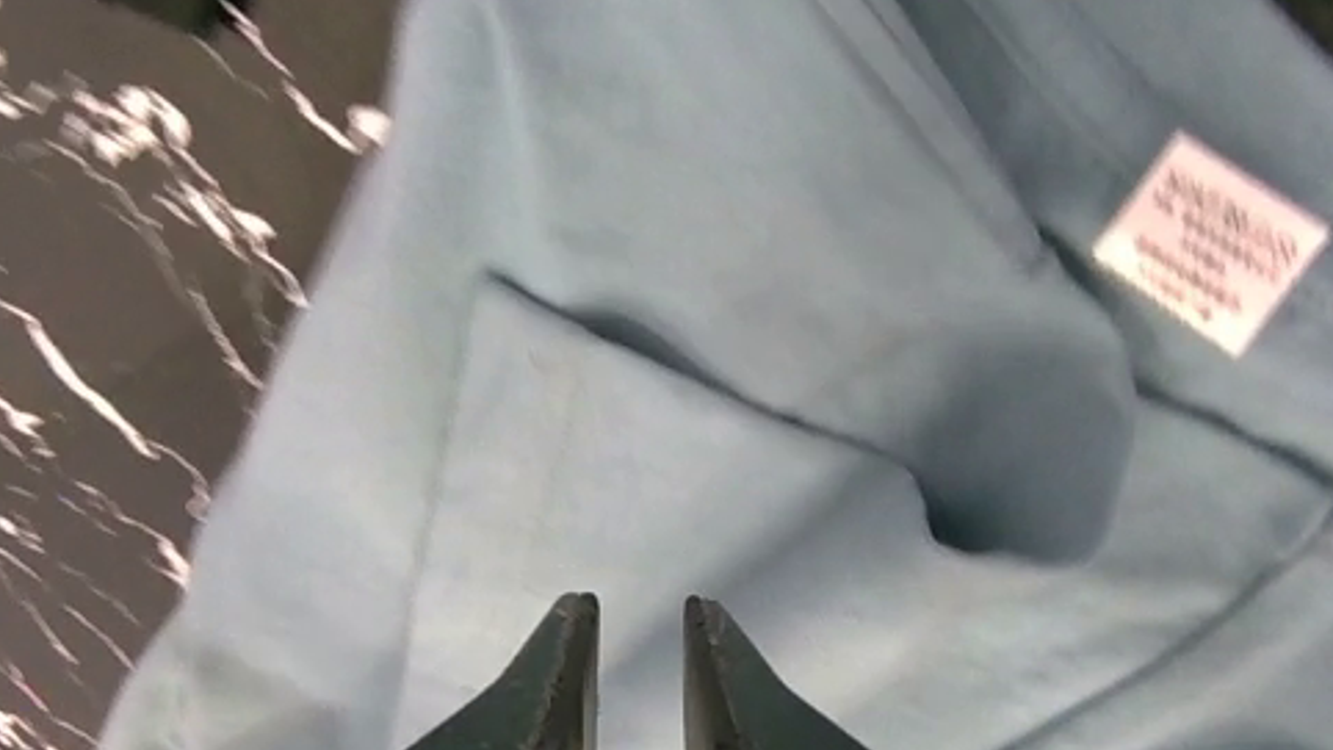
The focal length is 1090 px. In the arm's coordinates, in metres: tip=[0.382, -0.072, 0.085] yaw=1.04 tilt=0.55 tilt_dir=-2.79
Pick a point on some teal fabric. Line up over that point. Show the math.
Teal fabric: pixel (709, 294)
Where the gripper would land: (795, 417)
Gap right in the picture ≈ -0.016 m
Gap up in the picture ≈ 0.023 m
Picture right, in the arm's axes = (cos(yaw), sin(yaw)) = (cos(1.04), sin(1.04)) = (0.506, 0.862)
Picture up, in the arm's axes = (-sin(yaw), cos(yaw)) = (-0.862, 0.506)
Move = gap right · picture right + gap up · picture up = -0.016 · (0.506, 0.862) + 0.023 · (-0.862, 0.506) = (-0.028, -0.002) m
Goal = tip + move = (0.382, -0.072) + (-0.028, -0.002) = (0.354, -0.074) m
Length of the move = √((-0.028)² + (-0.002)²) = 0.028 m
Lined up already (within 0.02 m)? 0.028 ≥ 0.02, so no
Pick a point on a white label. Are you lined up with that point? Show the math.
White label: pixel (1201, 239)
Where the gripper would land: (795, 417)
Gap right in the picture ≈ 0.060 m
Gap up in the picture ≈ 0.044 m
Picture right, in the arm's axes = (cos(yaw), sin(yaw)) = (cos(1.04), sin(1.04)) = (0.506, 0.862)
Picture up, in the arm's axes = (-sin(yaw), cos(yaw)) = (-0.862, 0.506)
Move = gap right · picture right + gap up · picture up = 0.060 · (0.506, 0.862) + 0.044 · (-0.862, 0.506) = (-0.008, 0.074) m
Goal = tip + move = (0.382, -0.072) + (-0.008, 0.074) = (0.374, 0.002) m
Length of the move = √((-0.008)² + 0.074²) = 0.074 m
Lined up (within 0.02 m)? 0.074 ≥ 0.02, so no
